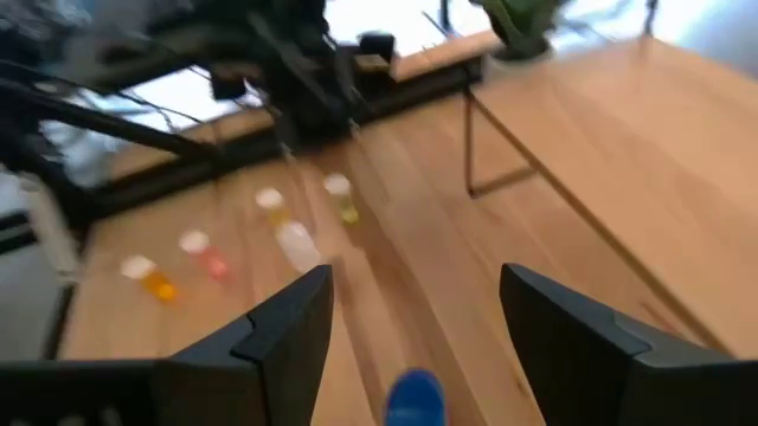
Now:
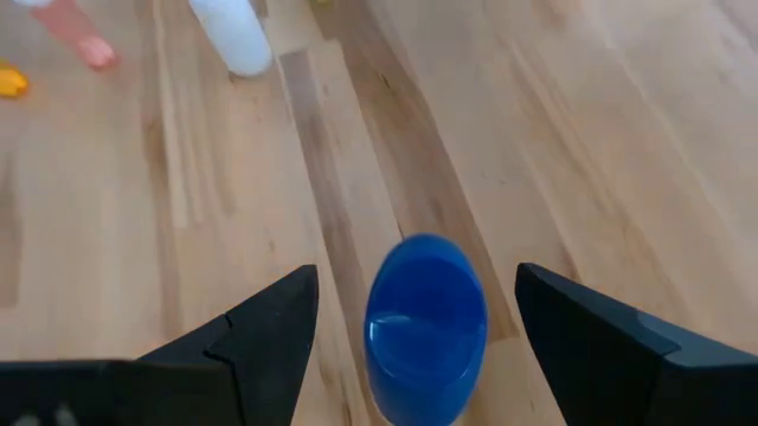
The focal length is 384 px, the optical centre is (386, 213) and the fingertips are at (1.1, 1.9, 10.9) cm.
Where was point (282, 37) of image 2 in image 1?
[326, 246]
